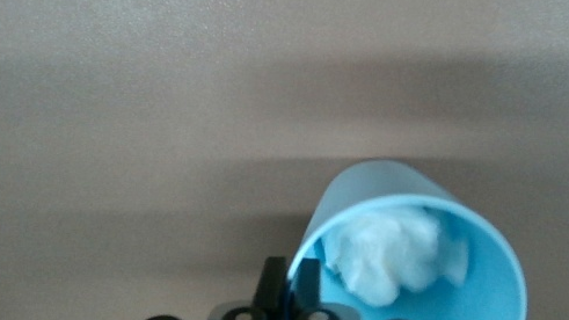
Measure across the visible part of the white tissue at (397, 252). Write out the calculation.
Real size ≈ 5.4 cm
Edge pixels: (332, 271), (452, 238)
Size in the image = √((452 − 332)² + (271 − 238)²) = 124 px
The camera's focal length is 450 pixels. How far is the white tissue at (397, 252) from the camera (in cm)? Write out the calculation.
Depth = focal length × real size / size in the image = 450 × 5.4 / 124 = 19.6 cm
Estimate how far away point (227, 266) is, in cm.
22.8
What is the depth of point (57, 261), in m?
0.23
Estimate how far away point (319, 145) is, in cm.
21.6
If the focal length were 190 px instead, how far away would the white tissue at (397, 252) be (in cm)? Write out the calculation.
Depth = focal length × real size / size in the image = 190 × 5.4 / 124 = 8.3 cm
